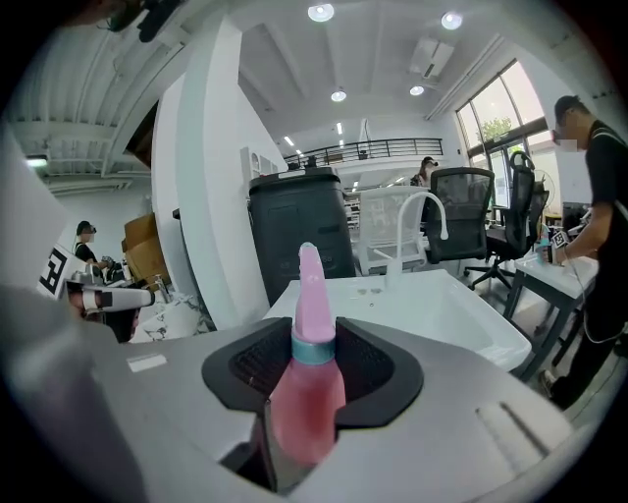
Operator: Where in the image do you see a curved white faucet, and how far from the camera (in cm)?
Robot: [400, 229], 45.7 cm
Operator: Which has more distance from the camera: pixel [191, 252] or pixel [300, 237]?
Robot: pixel [300, 237]
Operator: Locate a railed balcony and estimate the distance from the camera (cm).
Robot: [363, 148], 519.2 cm
